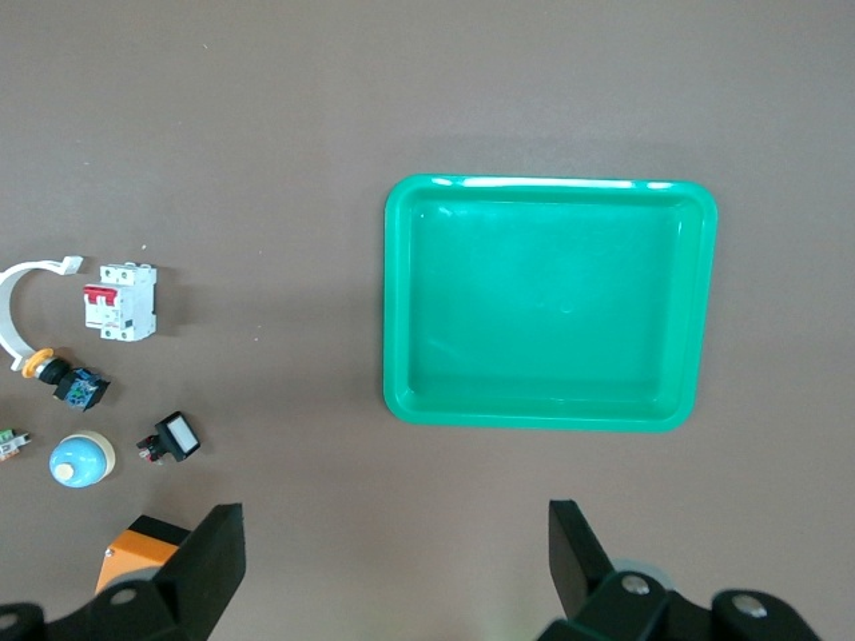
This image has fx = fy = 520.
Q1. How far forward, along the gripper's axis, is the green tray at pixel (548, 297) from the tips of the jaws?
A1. 40.0 centimetres

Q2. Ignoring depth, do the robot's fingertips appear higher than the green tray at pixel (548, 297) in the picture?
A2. no

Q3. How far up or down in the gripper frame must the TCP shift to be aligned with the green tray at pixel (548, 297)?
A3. 4.1 centimetres up

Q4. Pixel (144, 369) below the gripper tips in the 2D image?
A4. no

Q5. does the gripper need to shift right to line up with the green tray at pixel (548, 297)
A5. yes

